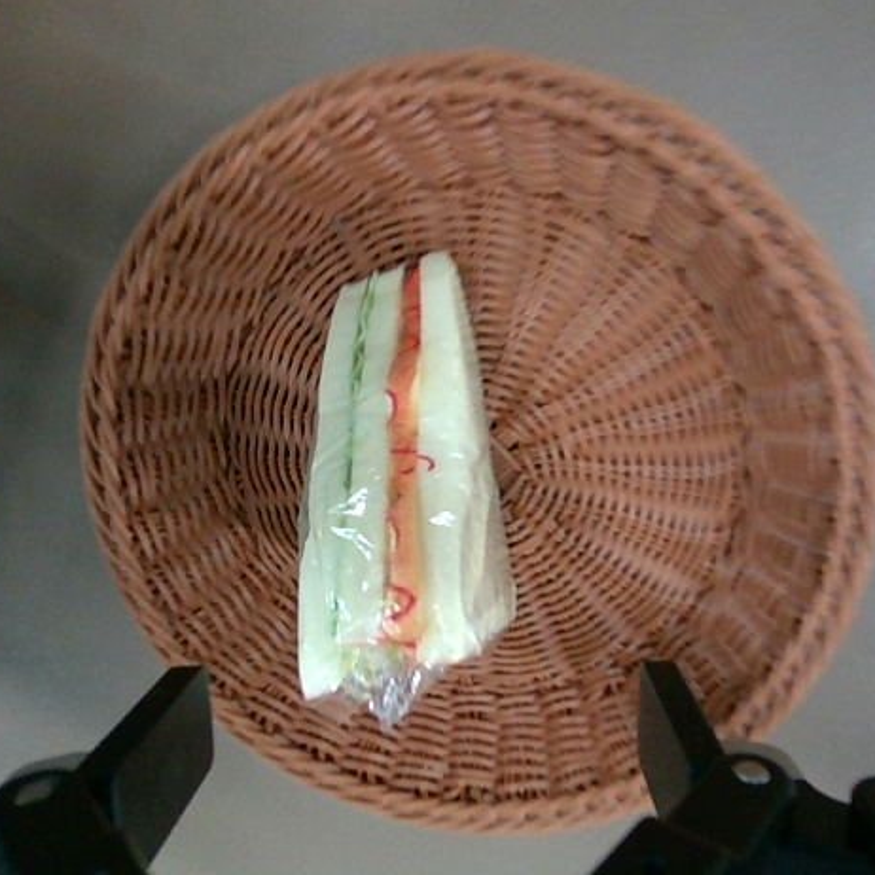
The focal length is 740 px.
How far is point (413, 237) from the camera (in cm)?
28.8
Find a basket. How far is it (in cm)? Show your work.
Location: (709, 421)
Edges: (148, 636), (816, 245)
Apparent size = √((816 − 148)² + (636 − 245)²) = 774 px
Actual size ≈ 28.8 cm
Distance = focal length × actual size ÷ apparent size = 740 × 28.8 ÷ 774 = 27.5 cm
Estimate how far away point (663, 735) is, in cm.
12.5
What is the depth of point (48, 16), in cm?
29.2
